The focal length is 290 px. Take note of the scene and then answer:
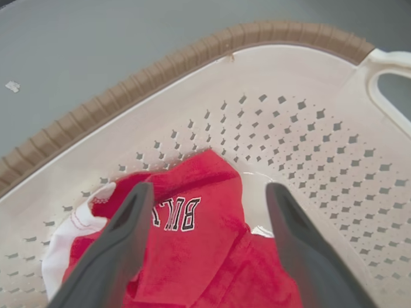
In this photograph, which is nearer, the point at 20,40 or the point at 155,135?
the point at 155,135

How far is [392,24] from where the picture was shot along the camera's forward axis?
1.100ft

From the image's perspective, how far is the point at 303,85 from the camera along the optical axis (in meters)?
0.151

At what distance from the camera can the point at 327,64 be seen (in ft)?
0.446

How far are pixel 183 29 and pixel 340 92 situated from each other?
0.261m

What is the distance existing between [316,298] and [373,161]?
10.7 centimetres

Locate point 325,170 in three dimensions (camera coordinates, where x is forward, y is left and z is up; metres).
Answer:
(0.176, -0.074, -0.010)

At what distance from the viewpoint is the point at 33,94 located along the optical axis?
1.024 feet

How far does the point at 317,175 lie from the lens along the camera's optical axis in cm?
18.4

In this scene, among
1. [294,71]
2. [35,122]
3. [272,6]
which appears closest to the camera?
[294,71]

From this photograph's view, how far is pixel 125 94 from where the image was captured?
144 millimetres

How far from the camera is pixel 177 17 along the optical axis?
1.182 ft

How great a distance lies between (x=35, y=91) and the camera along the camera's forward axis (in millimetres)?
313

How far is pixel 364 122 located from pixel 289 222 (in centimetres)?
8.7

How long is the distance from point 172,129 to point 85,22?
9.98 inches

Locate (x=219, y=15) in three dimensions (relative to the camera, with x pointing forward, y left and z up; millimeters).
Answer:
(364, -18, 177)

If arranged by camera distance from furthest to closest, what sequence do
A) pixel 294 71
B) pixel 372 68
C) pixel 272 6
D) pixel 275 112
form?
1. pixel 272 6
2. pixel 275 112
3. pixel 294 71
4. pixel 372 68

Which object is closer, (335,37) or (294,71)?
(335,37)

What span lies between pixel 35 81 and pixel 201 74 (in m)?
0.248

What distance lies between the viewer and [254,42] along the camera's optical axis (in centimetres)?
14.3

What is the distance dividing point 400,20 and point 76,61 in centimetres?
38.6

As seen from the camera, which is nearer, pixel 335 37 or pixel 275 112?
pixel 335 37

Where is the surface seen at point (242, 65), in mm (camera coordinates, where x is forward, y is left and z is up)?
(154, -20, 48)
